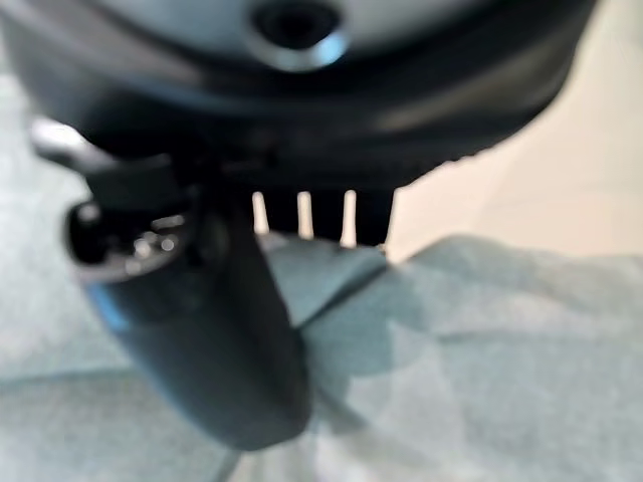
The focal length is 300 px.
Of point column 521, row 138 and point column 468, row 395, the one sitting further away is point column 521, row 138.
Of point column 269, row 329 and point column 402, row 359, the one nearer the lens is point column 269, row 329.
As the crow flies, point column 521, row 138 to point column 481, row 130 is 403 millimetres.
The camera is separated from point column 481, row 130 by 61 millimetres.
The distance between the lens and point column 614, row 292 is 102 millimetres.
